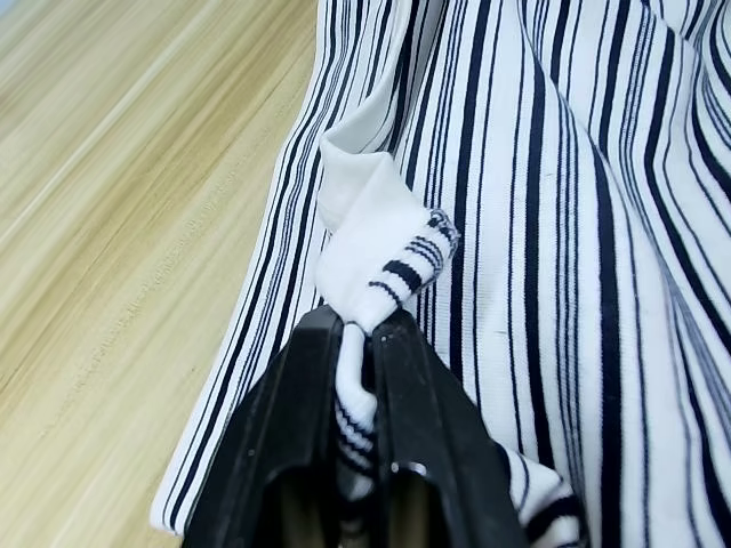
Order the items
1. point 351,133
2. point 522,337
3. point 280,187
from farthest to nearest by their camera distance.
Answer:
point 280,187 → point 351,133 → point 522,337

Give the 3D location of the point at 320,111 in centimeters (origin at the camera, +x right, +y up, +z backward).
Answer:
(-2.8, 10.4, -19.8)

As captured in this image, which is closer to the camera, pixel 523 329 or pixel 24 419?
pixel 523 329

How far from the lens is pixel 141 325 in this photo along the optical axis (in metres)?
0.177

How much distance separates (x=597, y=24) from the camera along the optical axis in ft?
0.518

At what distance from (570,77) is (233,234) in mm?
174

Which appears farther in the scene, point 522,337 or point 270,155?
point 270,155

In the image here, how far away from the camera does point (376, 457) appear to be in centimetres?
6.0

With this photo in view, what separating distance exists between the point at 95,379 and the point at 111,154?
171 millimetres

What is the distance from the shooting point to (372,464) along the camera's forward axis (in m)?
0.061

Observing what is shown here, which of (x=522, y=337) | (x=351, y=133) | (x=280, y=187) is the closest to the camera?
(x=522, y=337)

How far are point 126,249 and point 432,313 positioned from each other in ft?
0.619

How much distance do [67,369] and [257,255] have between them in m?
0.117

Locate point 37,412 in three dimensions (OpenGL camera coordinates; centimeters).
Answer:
(-16.8, -6.0, -17.3)

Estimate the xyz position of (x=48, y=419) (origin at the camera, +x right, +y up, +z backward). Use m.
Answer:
(-0.158, -0.062, -0.169)

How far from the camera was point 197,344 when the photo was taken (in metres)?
0.161

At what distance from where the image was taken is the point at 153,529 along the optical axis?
0.132 metres

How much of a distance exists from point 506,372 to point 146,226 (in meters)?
0.212

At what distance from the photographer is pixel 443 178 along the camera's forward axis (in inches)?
5.27

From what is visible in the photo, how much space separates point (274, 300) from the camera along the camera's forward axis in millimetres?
155

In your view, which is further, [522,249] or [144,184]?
[144,184]

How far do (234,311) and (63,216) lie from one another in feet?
0.568

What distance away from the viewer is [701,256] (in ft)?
0.362
